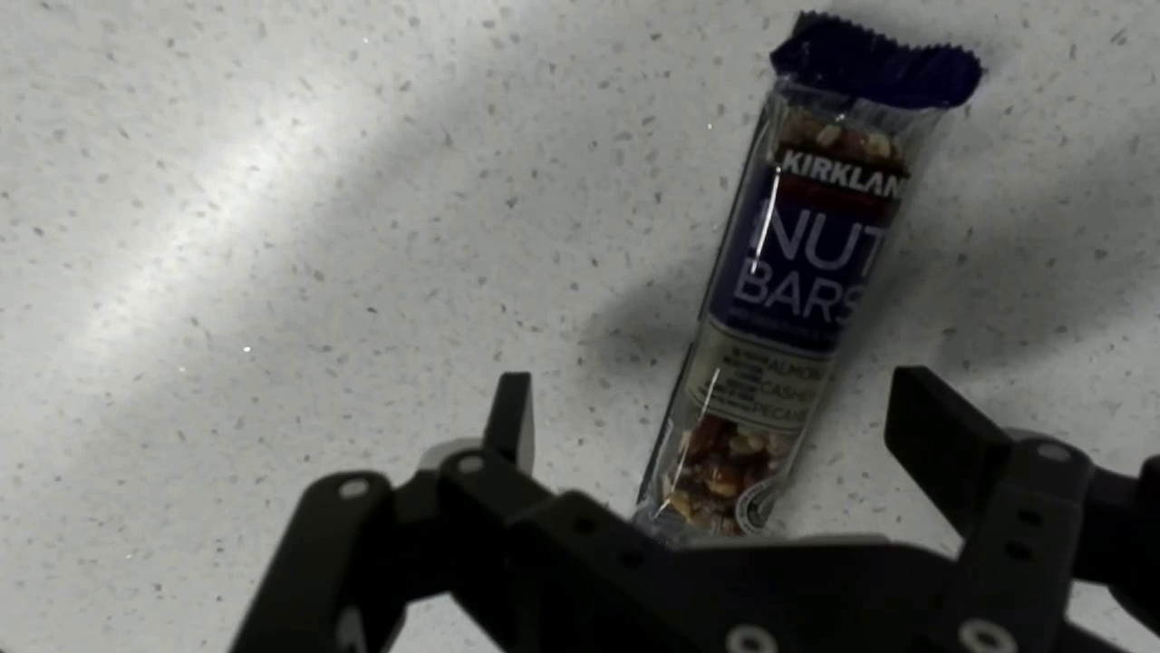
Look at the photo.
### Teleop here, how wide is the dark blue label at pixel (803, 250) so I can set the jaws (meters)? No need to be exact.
Approx. 0.03m.

